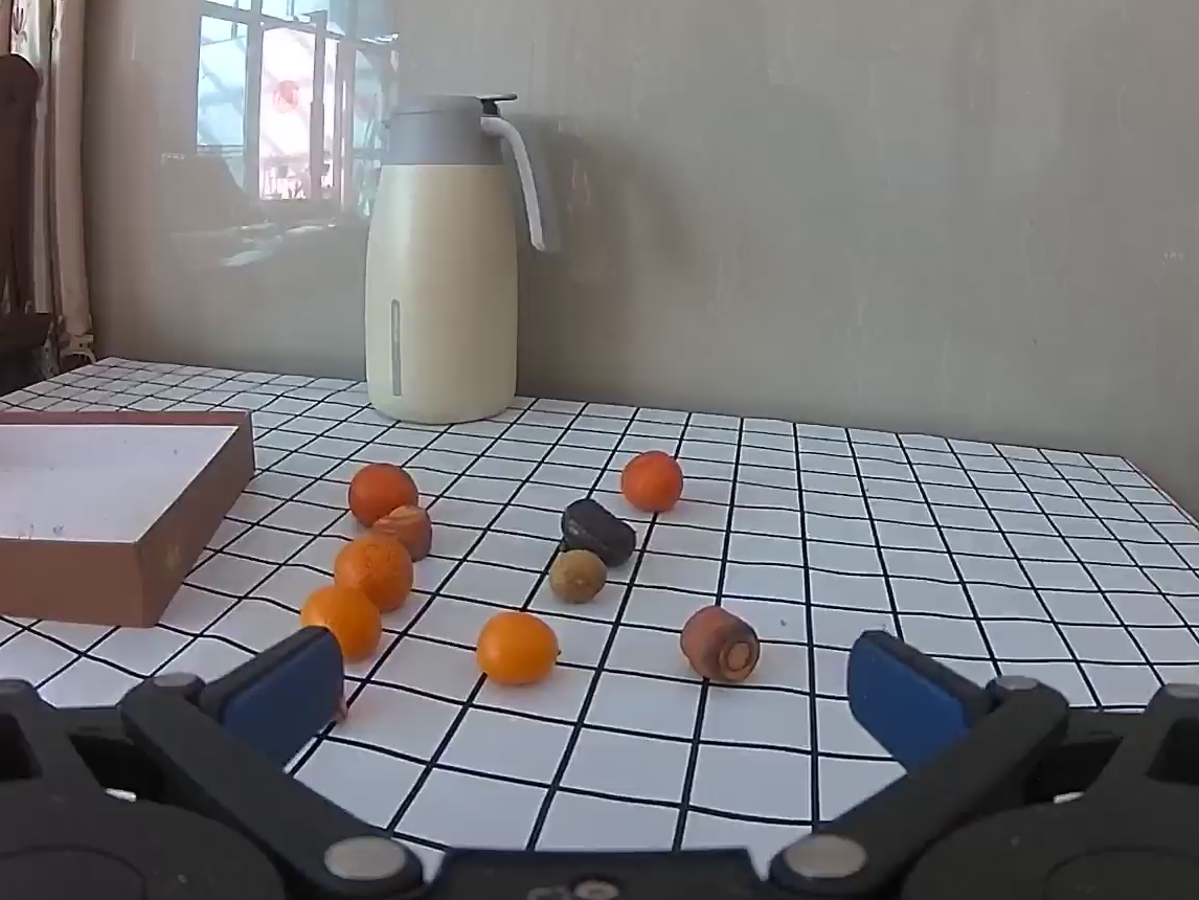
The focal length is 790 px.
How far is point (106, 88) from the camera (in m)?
0.766
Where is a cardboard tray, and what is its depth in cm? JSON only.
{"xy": [85, 517], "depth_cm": 43.4}
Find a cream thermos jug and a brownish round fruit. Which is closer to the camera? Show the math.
Cream thermos jug: pixel (446, 229), depth ≈ 60.0 cm
Brownish round fruit: pixel (724, 649), depth ≈ 31.9 cm
Compare the depths: 31.9 < 60.0
Closer: brownish round fruit
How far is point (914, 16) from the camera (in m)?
0.582
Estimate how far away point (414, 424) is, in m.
0.645
